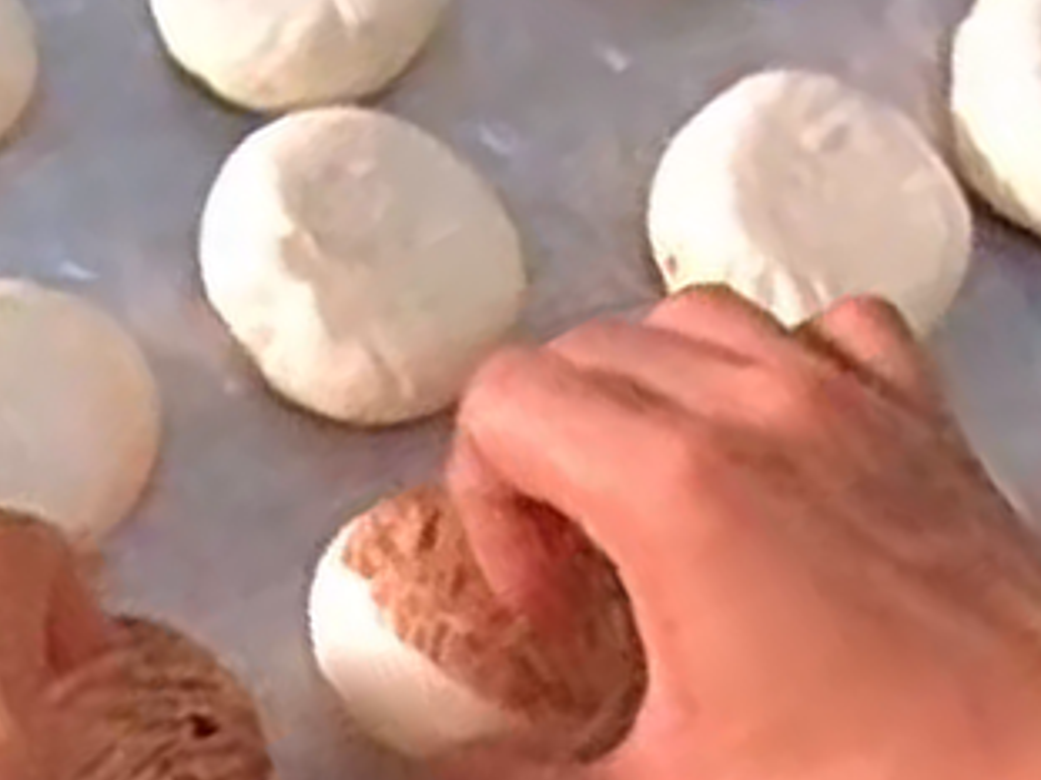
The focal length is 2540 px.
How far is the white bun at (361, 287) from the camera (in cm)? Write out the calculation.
Edge pixels: (197, 260), (525, 260)
True size ≈ 6.1 cm
Apparent size = 525 − 197 = 328 px
Distance from the camera = focal length × true size / apparent size = 2540 × 6.1 / 328 = 47.2 cm
